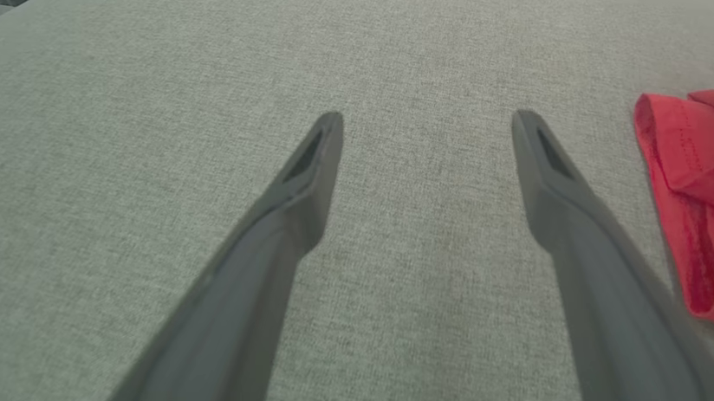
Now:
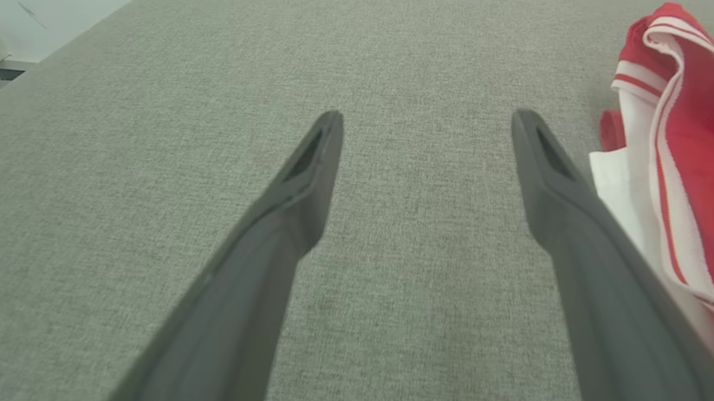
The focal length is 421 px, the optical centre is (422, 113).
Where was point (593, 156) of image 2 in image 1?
[622, 139]
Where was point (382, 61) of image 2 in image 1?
[411, 21]
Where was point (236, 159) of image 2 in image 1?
[257, 101]
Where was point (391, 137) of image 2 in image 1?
[417, 96]
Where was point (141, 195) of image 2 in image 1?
[157, 125]
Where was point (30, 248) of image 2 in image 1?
[39, 166]
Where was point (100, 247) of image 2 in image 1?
[112, 172]
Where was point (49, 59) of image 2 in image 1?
out of view
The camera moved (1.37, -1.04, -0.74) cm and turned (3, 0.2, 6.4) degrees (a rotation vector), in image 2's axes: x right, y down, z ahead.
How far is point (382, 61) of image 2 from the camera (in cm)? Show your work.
Match in image 1: (411, 21)
Lens distortion: small
Corrected for the turn = (411, 21) rotated by (-3, -0.2, -6.4) degrees = (401, 46)
Shift in x = 401 − 382 = 19 px
Pixels from centre = 401 − 422 = -21 px
Depth = (focal length × move right − pixels from centre × move ahead) ÷ shift = (421 × 1.37 − (-21) × (-0.74)) ÷ 19 = (576.77 − 15.54) ÷ 19 = 561.23 ÷ 19 = 29.5 cm
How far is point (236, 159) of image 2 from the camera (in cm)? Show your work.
Match in image 1: (257, 101)
Lens distortion: small
Corrected for the turn = (257, 101) rotated by (-3, -0.2, -6.4) degrees = (256, 142)
Shift in x = 256 − 236 = 20 px
Pixels from centre = 256 − 422 = -166 px
Depth = (focal length × move right − pixels from centre × move ahead) ÷ shift = (421 × 1.37 − (-166) × (-0.74)) ÷ 20 = (576.77 − 122.84) ÷ 20 = 453.93 ÷ 20 = 22.7 cm
